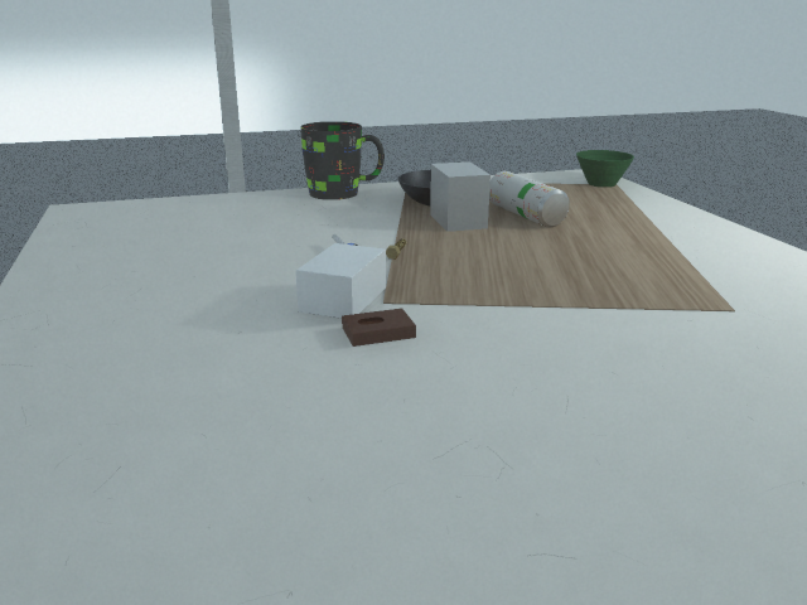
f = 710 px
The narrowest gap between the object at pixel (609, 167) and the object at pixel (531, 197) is 6.4 inches.
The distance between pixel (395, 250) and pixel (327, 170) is 11.8 inches.
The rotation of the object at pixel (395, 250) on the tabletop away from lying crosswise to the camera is 72 deg.
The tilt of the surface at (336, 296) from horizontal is 90 deg.
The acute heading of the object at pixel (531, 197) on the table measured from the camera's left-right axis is 64 deg.
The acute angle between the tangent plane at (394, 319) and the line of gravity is 90 deg.
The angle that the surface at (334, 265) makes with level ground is 0 deg.
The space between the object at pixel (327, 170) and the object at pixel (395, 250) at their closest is 10.0 inches.
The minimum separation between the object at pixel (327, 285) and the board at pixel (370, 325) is 0.4 inches.
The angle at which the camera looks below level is 23 deg.
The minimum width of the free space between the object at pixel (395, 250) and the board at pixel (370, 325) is 6.7 inches.
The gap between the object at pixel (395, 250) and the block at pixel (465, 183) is 3.5 inches.
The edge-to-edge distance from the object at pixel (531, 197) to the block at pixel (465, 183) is 1.5 inches.
